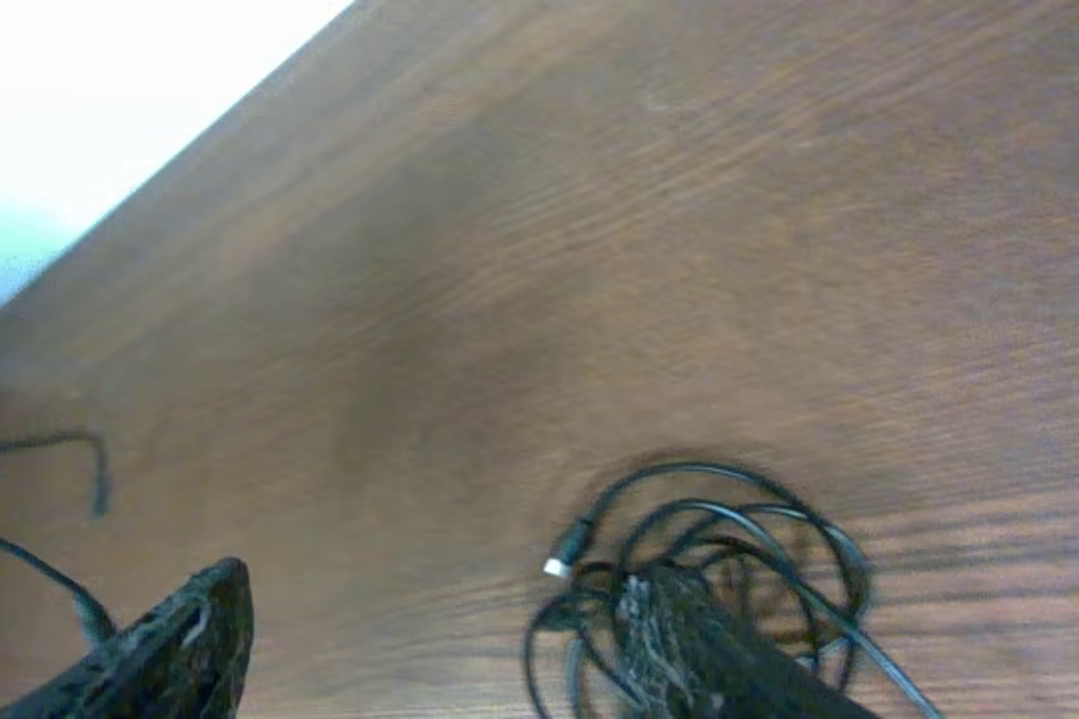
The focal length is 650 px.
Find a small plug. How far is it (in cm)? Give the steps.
Pixel: (572, 542)
Edge pixels: (549, 574), (589, 522)
Size in the image = sqrt((589 - 549)^2 + (574 - 522)^2) = 66 px
Actual size ≈ 2.8 cm
Distance from the camera = focal length * actual size / size in the image = 650 * 2.8 / 66 = 27.6 cm
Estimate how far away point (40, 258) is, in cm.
65.8
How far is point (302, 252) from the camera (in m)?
0.416
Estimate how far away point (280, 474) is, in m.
0.385
